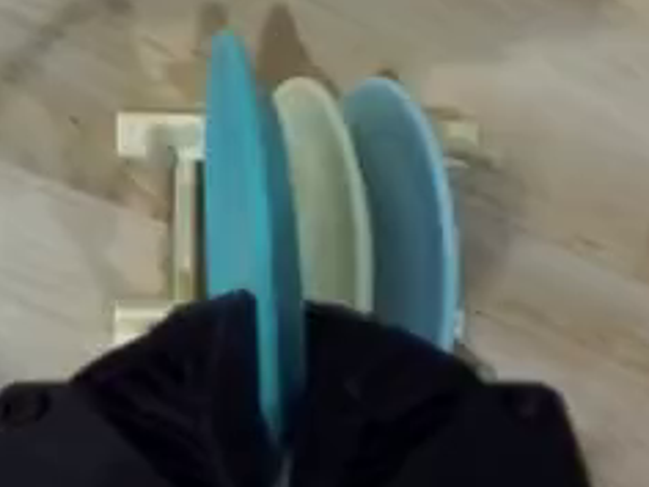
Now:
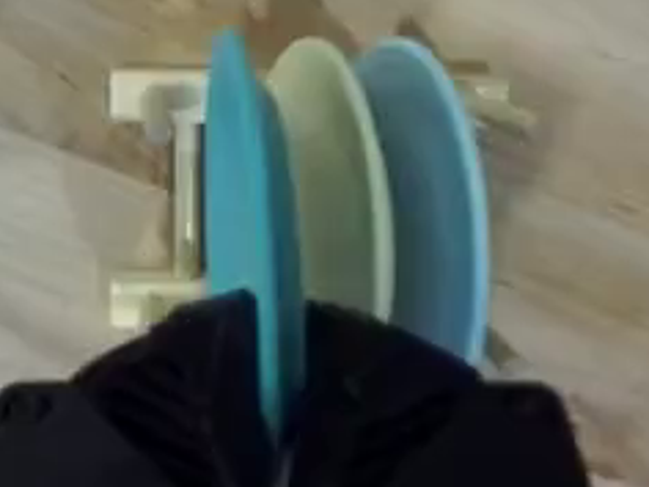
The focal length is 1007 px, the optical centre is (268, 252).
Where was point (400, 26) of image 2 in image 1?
[380, 72]
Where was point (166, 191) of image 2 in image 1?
[166, 224]
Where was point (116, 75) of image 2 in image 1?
[122, 117]
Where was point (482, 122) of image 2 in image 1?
[455, 159]
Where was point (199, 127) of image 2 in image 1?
[197, 163]
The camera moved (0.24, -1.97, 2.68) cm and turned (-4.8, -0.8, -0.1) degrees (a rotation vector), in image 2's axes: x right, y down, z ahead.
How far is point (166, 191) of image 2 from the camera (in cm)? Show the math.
Same point in image 1: (166, 224)
Lens distortion: small
Without the rotation = (166, 224) rotated by (4.8, 0.8, 0.1) degrees = (180, 139)
Shift in y = 139 − 191 = -52 px
Pixels from centre = 139 − 252 = -113 px
Depth = (focal length × move down − pixels from centre × move ahead) / shift = (1007 × (-1.97) − (-113) × 2.68) / (-52) = (-1983.79 − (-302.84)) / (-52) = -1680.95 / (-52) = 32.3 cm
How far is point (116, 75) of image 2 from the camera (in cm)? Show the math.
Same point in image 1: (122, 117)
Lens distortion: small
Without the rotation = (122, 117) rotated by (4.8, 0.8, 0.1) degrees = (135, 30)
Shift in y = 30 − 75 = -45 px
Pixels from centre = 30 − 252 = -222 px
Depth = (focal length × move down − pixels from centre × move ahead) / shift = (1007 × (-1.97) − (-222) × 2.68) / (-45) = (-1983.79 − (-594.96)) / (-45) = -1388.83 / (-45) = 30.9 cm
